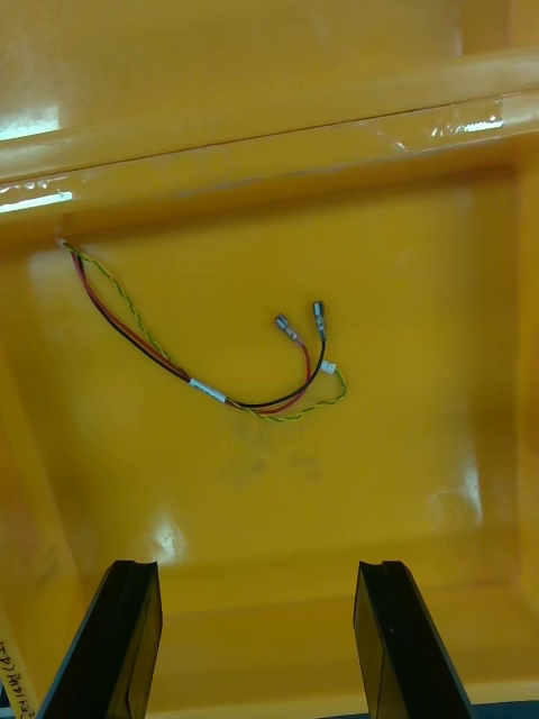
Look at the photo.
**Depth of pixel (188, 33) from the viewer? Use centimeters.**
21.6

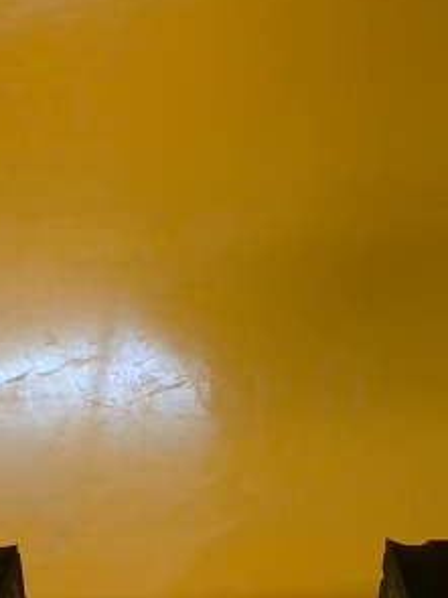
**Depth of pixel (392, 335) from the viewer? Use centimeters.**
22.9

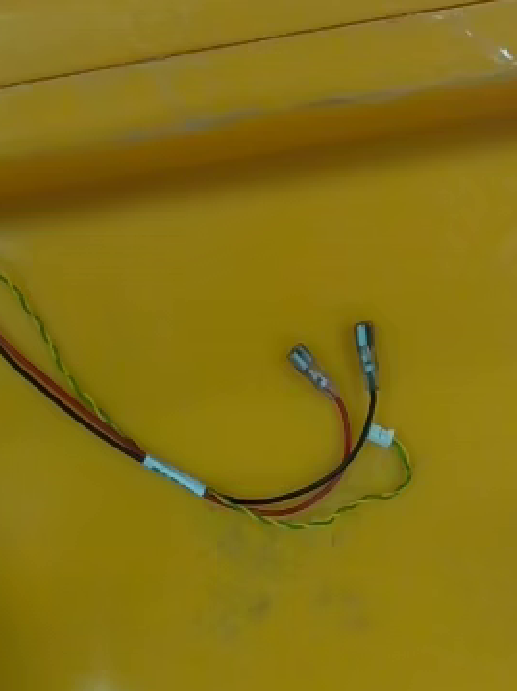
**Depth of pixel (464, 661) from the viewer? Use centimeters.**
27.3

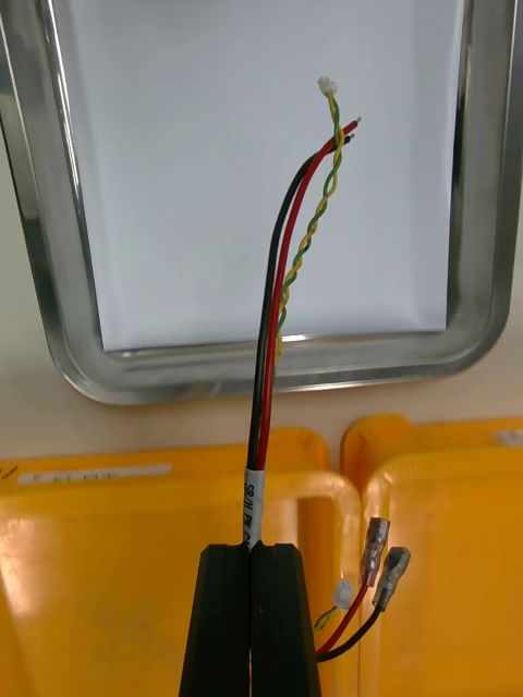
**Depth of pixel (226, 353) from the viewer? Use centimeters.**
26.9

